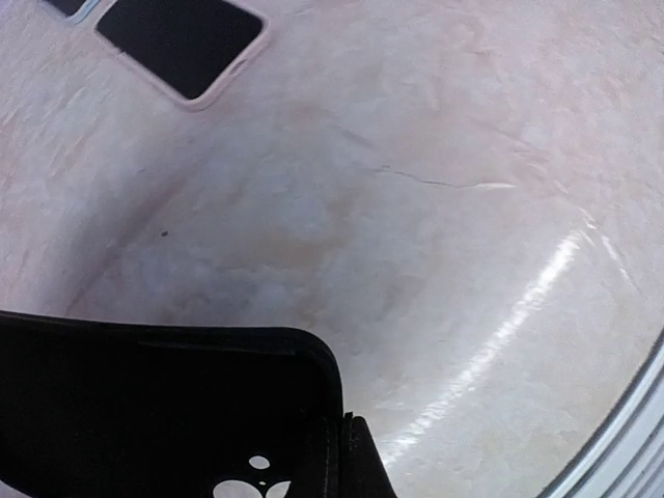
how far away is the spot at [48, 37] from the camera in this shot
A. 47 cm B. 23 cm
B

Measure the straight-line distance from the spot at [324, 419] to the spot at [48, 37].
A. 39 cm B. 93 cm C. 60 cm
A

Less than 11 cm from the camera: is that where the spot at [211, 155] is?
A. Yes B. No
B

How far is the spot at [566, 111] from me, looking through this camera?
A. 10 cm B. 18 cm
B

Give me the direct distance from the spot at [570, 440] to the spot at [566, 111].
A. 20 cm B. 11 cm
A

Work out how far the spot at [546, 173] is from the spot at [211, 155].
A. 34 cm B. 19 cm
B

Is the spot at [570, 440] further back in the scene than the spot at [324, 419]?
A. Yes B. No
A

